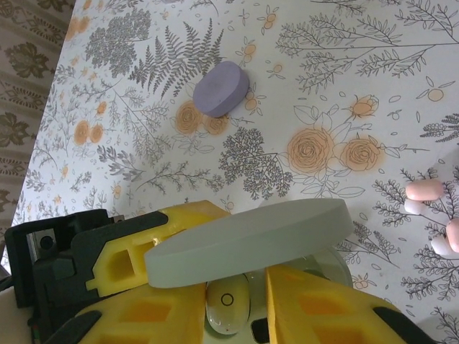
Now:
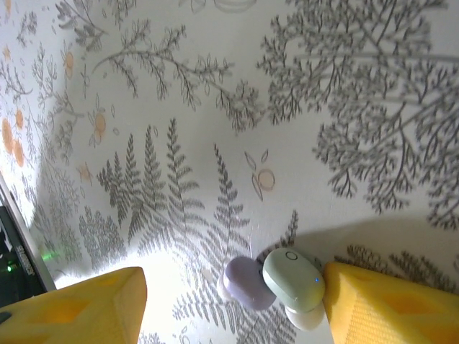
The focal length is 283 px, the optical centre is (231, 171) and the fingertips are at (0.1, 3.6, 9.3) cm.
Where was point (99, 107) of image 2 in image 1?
[141, 206]
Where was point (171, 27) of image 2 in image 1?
[181, 162]
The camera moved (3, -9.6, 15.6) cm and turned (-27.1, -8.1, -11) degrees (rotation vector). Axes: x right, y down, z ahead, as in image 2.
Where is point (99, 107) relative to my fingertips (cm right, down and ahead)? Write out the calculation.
Same point in image 1: (141, 206)
Lens distortion: small
Without the rotation = (141, 206) rotated by (27.1, 8.1, 11) degrees = (188, 54)
Disparity in x = 188 - 99 = 89 px
Pixels from centre = 188 - 231 = -43 px
Depth = (focal length * move right - pixels from centre * move ahead) / disparity = (283 * 3 - (-43) * 15.6) / 89 = (849 - (-670.8)) / 89 = 1519.8 / 89 = 17.1 cm
Right of the camera = (x - centre x) * depth / focal length = (99 - 231) * 17.1 / 283 = -8.0 cm
Down from the camera = (y - centre y) * depth / focal length = (107 - 171) * 17.1 / 283 = -3.9 cm
Offset = (right, down, depth) - fingertips = (-8.0, -3.9, 17.1) - (0.1, 3.6, 9.3) = (-8.1, -7.5, 7.8) cm
Between the fingers? no
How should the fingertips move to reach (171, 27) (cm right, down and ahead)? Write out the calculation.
Same point in image 1: (181, 162)
Lens distortion: small
Without the rotation = (181, 162) rotated by (27.1, 8.1, 11) degrees = (235, 9)
Disparity in x = 235 - 171 = 64 px
Pixels from centre = 235 - 231 = 4 px
Depth = (focal length * move right - pixels from centre * move ahead) / disparity = (283 * 3 - 4 * 15.6) / 64 = (849 - 62.4) / 64 = 786.6 / 64 = 12.3 cm
Right of the camera = (x - centre x) * depth / focal length = (171 - 231) * 12.3 / 283 = -2.6 cm
Down from the camera = (y - centre y) * depth / focal length = (27 - 171) * 12.3 / 283 = -6.3 cm
Offset = (right, down, depth) - fingertips = (-2.6, -6.3, 12.3) - (0.1, 3.6, 9.3) = (-2.7, -9.9, 3.0) cm
Between the fingers? no
